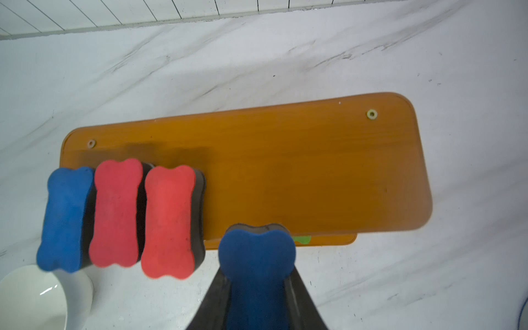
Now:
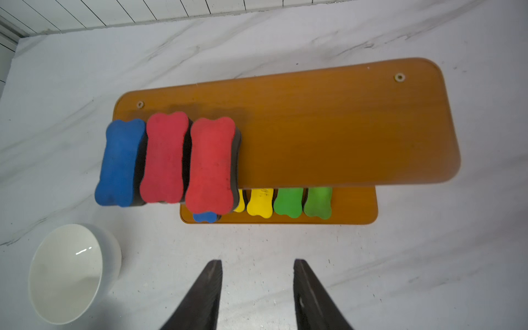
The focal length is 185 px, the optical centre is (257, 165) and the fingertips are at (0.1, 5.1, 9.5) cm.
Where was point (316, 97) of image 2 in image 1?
[286, 134]
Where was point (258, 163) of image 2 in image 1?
[224, 211]
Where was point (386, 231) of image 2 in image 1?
[366, 249]
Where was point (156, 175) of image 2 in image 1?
[107, 235]
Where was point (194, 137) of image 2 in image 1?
[149, 189]
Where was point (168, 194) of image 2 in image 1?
[121, 257]
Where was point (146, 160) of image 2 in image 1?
[95, 217]
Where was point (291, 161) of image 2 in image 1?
[260, 208]
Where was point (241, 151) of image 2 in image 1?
[205, 198]
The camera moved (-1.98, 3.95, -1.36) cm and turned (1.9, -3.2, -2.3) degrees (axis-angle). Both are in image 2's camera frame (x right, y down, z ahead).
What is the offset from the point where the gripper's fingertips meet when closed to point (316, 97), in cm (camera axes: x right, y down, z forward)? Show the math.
Match in image 1: (286, 134)
Lens distortion: small
Corrected for the turn = (286, 134) rotated by (-1.9, 3.2, 2.3) degrees = (298, 141)
Shift in y = 141 - 97 = 44 px
Pixels from centre = 141 - 165 = -24 px
Depth = (focal length * move down - pixels from centre * move ahead) / shift = (185 * 3.95 - (-24) * (-1.36)) / 44 = (730.75 - 32.64) / 44 = 698.11 / 44 = 15.9 cm
Right of the camera ≈ 5.1 cm
Down from the camera ≈ -5.4 cm
Offset = (right, down, depth) - fingertips = (5.1, -5.4, 15.9) - (0.1, 5.1, 9.5) = (5.0, -10.5, 6.4) cm
Between the fingers? no
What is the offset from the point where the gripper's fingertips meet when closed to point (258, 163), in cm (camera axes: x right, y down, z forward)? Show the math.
Match in image 1: (224, 211)
Lens distortion: small
Corrected for the turn = (224, 211) rotated by (-1.9, 3.2, 2.3) degrees = (232, 216)
Shift in y = 216 - 163 = 53 px
Pixels from centre = 216 - 165 = 51 px
Depth = (focal length * move down - pixels from centre * move ahead) / shift = (185 * 3.95 - 51 * (-1.36)) / 53 = (730.75 - (-69.36)) / 53 = 800.11 / 53 = 15.1 cm
Right of the camera = (x - centre x) * depth / focal length = (258 - 257) * 15.1 / 185 = 0.1 cm
Down from the camera = (y - centre y) * depth / focal length = (163 - 165) * 15.1 / 185 = -0.2 cm
Offset = (right, down, depth) - fingertips = (0.1, -0.2, 15.1) - (0.1, 5.1, 9.5) = (0.0, -5.3, 5.6) cm
Between the fingers? no
